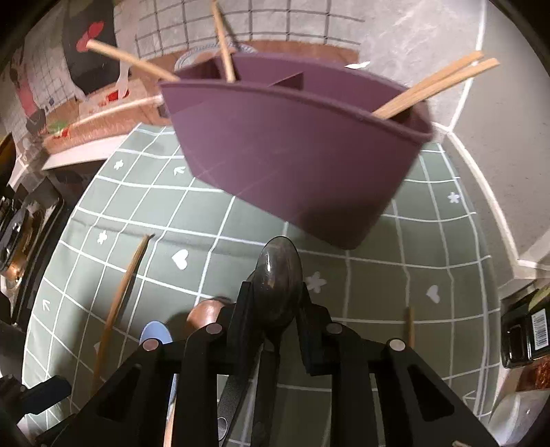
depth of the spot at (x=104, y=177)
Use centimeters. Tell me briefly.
Relative to the camera, the spot at (x=104, y=177) sits at a depth of 19.6 centimeters.
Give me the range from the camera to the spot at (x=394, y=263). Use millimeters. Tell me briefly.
The z-distance from the camera to the spot at (x=394, y=263) is 146 millimeters.
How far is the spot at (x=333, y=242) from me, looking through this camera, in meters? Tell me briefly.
The z-distance from the camera to the spot at (x=333, y=242) is 0.154 meters.
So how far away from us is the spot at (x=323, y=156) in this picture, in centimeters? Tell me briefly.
The spot at (x=323, y=156) is at a depth of 10.1 centimeters.
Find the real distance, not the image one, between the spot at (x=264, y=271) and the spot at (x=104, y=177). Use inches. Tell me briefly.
Straight-line distance, the spot at (x=264, y=271) to the spot at (x=104, y=177): 9.7 inches.
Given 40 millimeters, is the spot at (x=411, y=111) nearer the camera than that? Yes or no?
no
